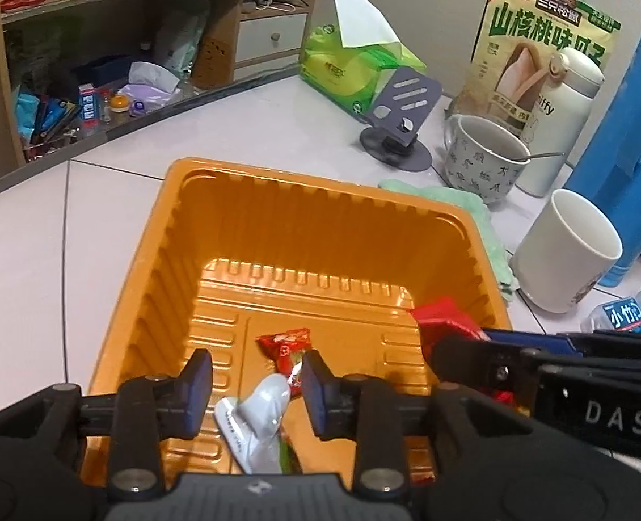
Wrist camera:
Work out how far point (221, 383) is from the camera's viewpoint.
Around 23.2 cm.
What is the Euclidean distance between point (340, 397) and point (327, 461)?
I'd say 13.7 cm.
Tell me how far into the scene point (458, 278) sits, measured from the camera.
Close to 27.8 cm.
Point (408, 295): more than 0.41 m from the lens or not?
nope
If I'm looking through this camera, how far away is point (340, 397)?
Its depth is about 10.4 cm.
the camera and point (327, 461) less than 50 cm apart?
yep
